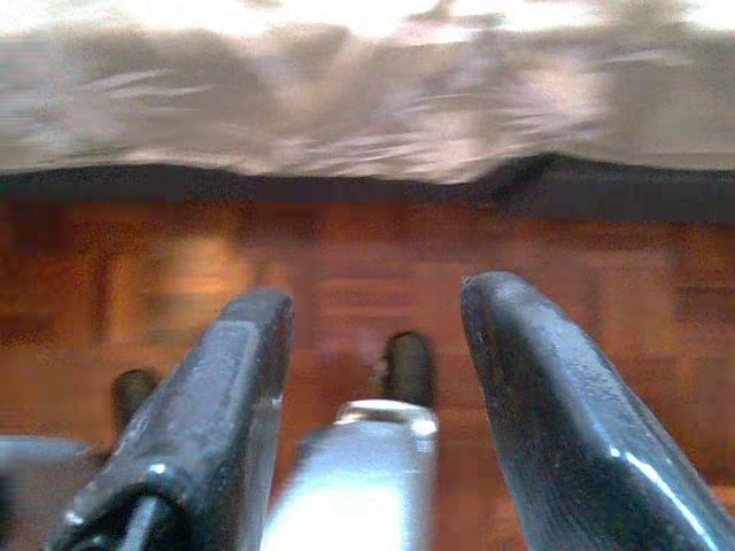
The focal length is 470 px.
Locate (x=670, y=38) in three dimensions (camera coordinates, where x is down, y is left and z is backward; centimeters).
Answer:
(-14.4, -19.0, -28.1)

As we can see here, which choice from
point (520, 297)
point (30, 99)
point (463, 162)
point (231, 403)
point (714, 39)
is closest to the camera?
point (231, 403)

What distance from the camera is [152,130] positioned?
35.7 centimetres

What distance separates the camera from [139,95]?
32.1 cm

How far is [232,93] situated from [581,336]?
30.5 centimetres

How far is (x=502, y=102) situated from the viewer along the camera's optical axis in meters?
0.334

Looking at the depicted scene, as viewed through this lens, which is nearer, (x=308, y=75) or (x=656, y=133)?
(x=308, y=75)

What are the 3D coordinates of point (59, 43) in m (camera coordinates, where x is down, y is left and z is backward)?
(-0.143, 0.190, -0.288)

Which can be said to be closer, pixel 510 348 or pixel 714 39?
pixel 510 348

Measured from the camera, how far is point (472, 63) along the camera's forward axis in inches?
11.75

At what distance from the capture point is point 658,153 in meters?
0.392

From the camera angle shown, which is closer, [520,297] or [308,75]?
[520,297]

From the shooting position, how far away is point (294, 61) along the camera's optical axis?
29.1 cm

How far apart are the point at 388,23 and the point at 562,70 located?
12.3cm

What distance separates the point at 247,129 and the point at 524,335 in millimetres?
327

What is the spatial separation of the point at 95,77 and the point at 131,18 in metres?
0.053

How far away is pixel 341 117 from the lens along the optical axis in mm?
344

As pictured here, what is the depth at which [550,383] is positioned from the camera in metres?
0.063

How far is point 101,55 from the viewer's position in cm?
29.3

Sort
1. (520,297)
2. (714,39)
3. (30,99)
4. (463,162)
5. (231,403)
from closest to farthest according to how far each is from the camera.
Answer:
1. (231,403)
2. (520,297)
3. (714,39)
4. (30,99)
5. (463,162)

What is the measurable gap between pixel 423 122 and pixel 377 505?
27.2 centimetres

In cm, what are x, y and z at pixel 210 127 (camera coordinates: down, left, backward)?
(-11.0, 11.7, -35.3)

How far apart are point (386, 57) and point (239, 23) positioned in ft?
0.300
